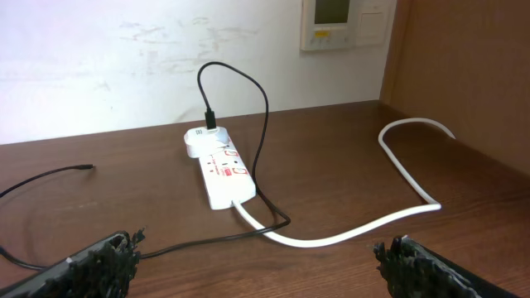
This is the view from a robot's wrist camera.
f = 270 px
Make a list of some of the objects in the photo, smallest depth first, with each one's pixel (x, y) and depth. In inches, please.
white power strip: [228, 182]; 14.7 in
white plug adapter: [226, 177]; 15.1 in
white wall control panel: [325, 24]; 22.8 in
white wall control panel: [373, 16]; 23.8 in

